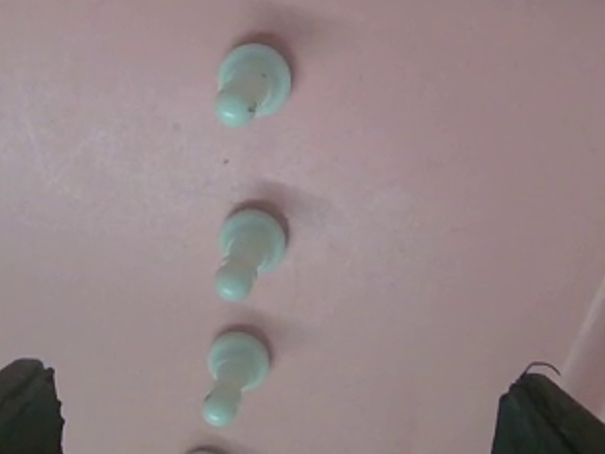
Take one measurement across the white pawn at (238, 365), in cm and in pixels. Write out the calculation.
Actual size ~ 2.2 cm
Opposite edges: (232, 419), (242, 333)
Size in pixels = sqrt((242 - 232)**2 + (419 - 333)**2) = 87 px
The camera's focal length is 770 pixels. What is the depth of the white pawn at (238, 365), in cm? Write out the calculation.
Depth = focal length * actual size / size in pixels = 770 * 2.2 / 87 = 19.5 cm
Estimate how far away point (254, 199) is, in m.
0.180
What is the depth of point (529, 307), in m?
0.176
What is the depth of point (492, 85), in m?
0.158
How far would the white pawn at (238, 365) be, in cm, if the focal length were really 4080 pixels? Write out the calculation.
Depth = focal length * actual size / size in pixels = 4080 * 2.2 / 87 = 103.2 cm
